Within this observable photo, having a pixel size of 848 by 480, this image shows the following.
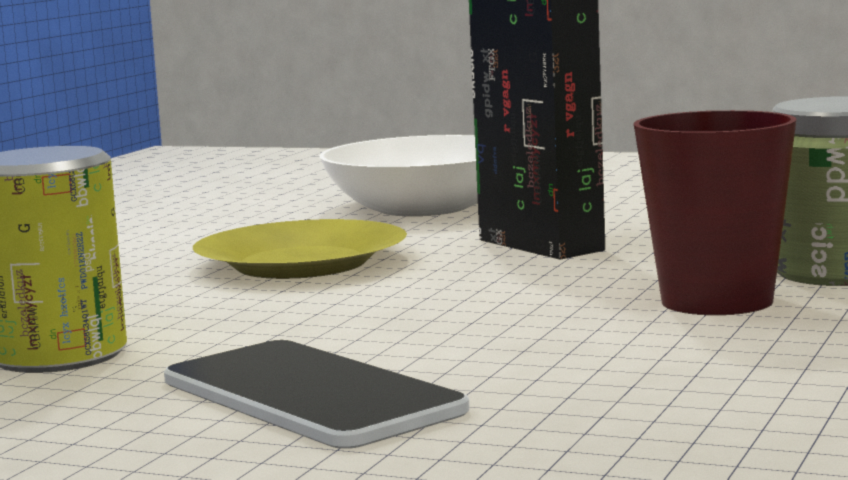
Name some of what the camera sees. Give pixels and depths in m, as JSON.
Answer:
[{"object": "cup", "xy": [716, 205], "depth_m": 0.896}, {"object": "phone", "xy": [317, 393], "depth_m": 0.780}]

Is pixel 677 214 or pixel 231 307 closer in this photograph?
pixel 677 214

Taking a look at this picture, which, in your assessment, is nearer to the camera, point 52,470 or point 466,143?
point 52,470

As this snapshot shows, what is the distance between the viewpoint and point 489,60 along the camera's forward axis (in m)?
1.107

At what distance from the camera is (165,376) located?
834 mm

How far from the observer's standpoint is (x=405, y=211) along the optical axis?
4.063 ft

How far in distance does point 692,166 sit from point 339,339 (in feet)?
0.697

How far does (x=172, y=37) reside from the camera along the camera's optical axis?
4.914m

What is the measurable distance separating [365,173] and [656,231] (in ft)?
1.107

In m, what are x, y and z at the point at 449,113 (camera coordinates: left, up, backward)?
(-0.068, 0.337, -4.443)

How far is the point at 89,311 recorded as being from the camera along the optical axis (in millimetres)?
870

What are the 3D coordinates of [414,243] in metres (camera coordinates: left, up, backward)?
(0.007, -0.002, -1.152)

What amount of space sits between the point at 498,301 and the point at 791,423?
277 mm

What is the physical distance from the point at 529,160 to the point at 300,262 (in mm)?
168

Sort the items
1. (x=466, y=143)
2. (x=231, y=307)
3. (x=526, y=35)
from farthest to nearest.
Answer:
(x=466, y=143) > (x=526, y=35) > (x=231, y=307)

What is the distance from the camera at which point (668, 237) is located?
3.010 ft

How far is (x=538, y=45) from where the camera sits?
1.060 m

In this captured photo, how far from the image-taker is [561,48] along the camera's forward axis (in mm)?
1053
